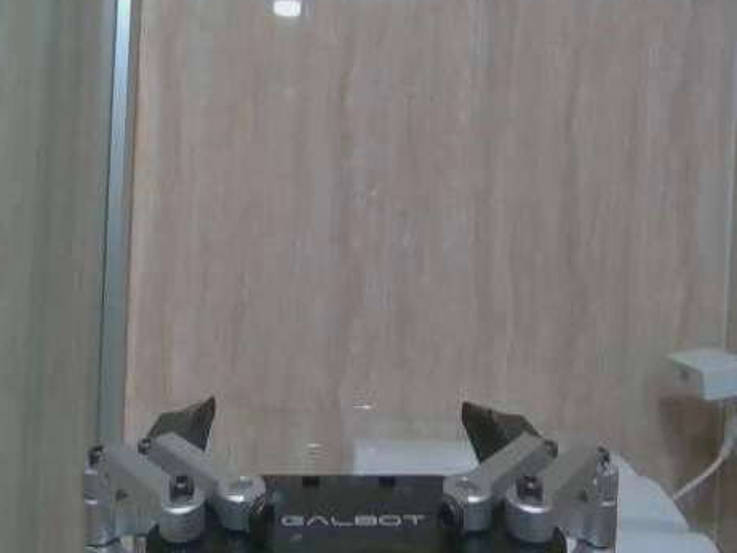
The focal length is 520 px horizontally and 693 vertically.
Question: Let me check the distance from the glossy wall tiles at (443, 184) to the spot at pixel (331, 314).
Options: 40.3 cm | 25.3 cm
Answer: 25.3 cm

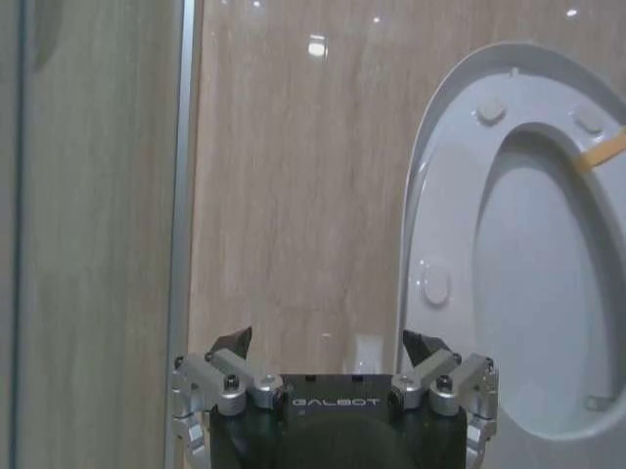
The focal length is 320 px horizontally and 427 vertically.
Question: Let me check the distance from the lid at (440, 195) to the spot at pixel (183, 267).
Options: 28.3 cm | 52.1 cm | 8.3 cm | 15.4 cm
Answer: 52.1 cm

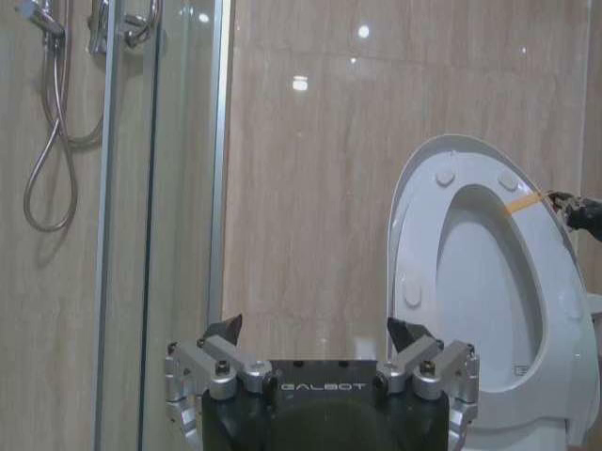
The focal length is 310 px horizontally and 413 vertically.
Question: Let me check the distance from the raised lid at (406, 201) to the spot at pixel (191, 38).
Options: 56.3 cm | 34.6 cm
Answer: 56.3 cm

